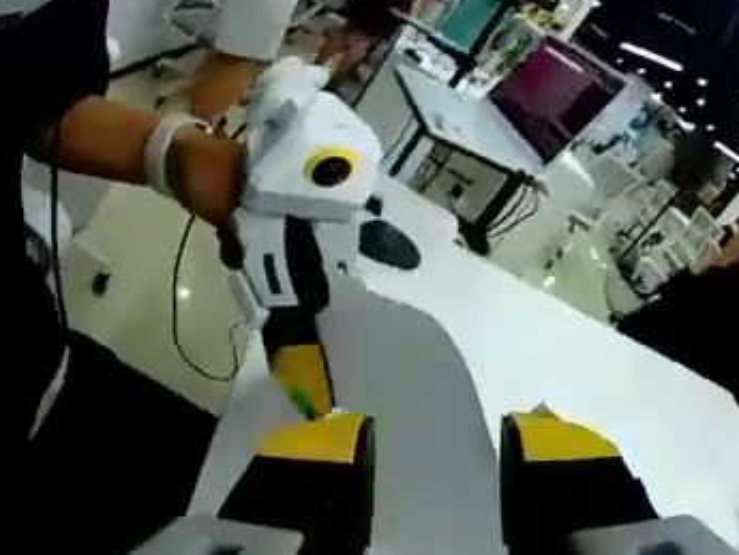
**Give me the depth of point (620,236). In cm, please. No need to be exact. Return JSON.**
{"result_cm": 426}

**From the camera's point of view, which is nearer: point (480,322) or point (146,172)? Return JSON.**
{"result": "point (146,172)"}

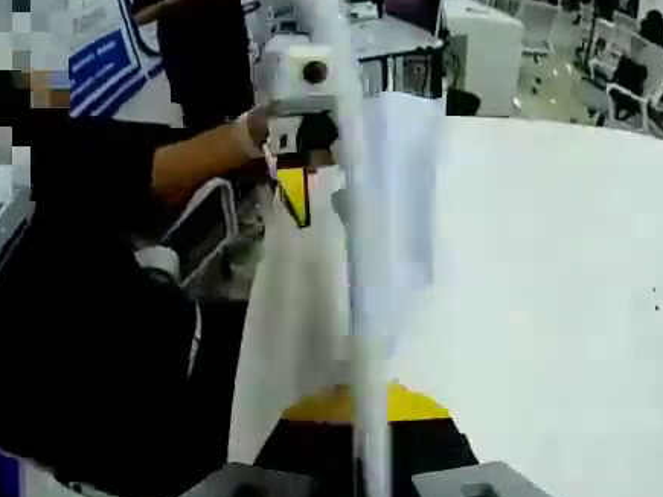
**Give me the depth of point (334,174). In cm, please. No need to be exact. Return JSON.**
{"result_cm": 55}

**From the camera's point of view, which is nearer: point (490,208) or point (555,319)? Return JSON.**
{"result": "point (555,319)"}

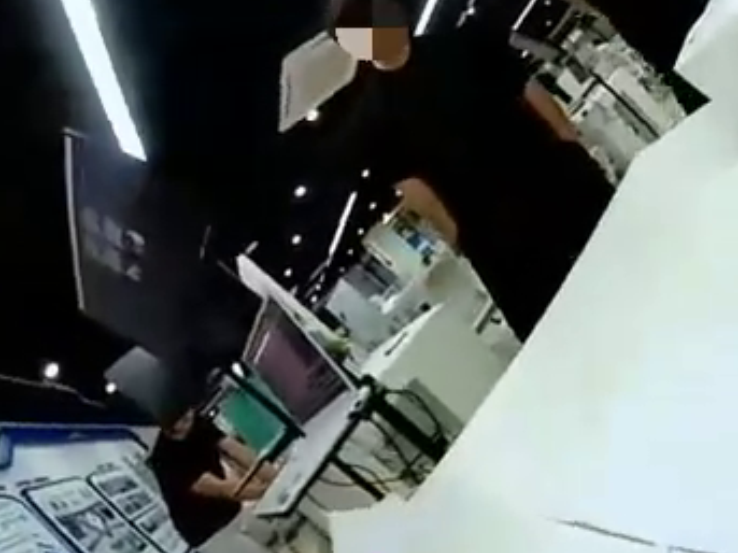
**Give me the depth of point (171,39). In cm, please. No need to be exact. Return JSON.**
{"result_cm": 223}

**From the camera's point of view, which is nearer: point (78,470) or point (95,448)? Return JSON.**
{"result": "point (78,470)"}

